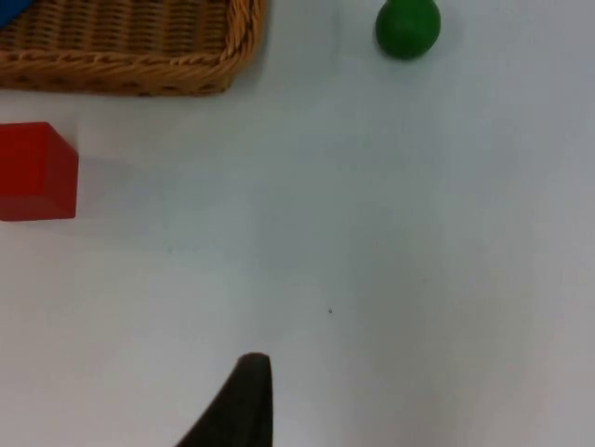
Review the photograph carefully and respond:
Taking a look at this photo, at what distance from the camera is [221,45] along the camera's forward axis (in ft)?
1.312

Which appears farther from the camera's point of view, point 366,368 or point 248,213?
point 248,213

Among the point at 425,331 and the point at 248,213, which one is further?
the point at 248,213

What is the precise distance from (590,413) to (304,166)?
0.233 m

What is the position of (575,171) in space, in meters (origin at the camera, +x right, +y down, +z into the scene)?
(0.187, -0.045, 0.382)

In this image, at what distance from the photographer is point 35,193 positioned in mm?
335

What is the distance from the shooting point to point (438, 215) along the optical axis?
0.375 metres

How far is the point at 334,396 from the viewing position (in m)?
0.344

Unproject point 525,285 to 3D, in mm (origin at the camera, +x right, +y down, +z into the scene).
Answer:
(145, 29, 361)

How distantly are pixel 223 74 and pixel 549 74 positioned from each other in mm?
232

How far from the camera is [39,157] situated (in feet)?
1.116

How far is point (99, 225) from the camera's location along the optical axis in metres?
0.379

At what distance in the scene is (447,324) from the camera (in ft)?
1.163

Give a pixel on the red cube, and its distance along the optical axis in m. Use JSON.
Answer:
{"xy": [35, 173], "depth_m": 0.337}

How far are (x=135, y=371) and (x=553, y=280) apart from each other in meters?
0.268

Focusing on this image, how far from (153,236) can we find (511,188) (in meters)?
0.240

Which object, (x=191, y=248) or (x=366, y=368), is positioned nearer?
(x=366, y=368)

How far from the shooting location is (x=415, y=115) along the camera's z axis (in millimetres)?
397
